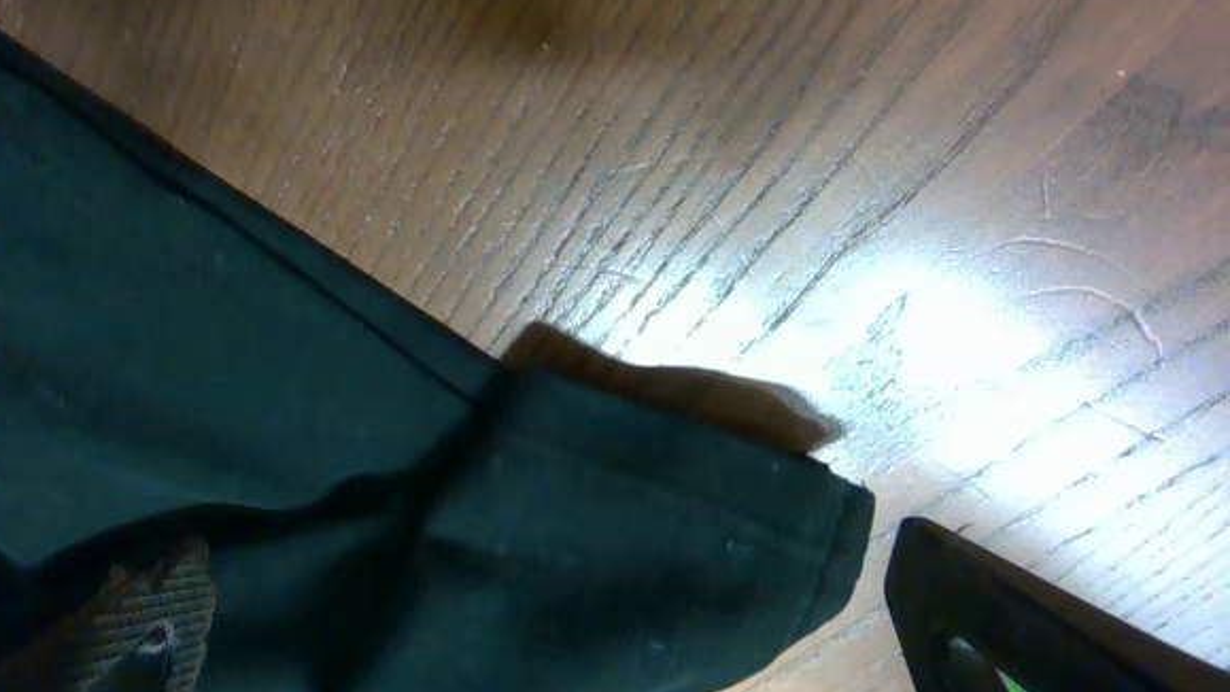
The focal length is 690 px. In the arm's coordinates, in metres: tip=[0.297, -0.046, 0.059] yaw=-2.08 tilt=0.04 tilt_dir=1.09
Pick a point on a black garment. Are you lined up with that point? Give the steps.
Black garment: pixel (124, 374)
Where the gripper would land: (559, 345)
Error right in the picture ≈ -0.106 m
Error up in the picture ≈ -0.010 m
Picture right, in the arm's axes = (cos(yaw), sin(yaw)) = (cos(-2.08), sin(-2.08)) = (-0.487, -0.873)
Picture up, in the arm's axes = (-sin(yaw), cos(yaw)) = (0.873, -0.487)
Move = error right * picture right + error up * picture up = -0.106 * (-0.487, -0.873) + (-0.010) * (0.873, -0.487) = (0.043, 0.097) m
Target = tip + move = (0.297, -0.046) + (0.043, 0.097) = (0.340, 0.051) m
Length of the move = sqrt(0.043^2 + 0.097^2) = 0.106 m
Lined up (within 0.02 m)? 0.106 >= 0.02, so no
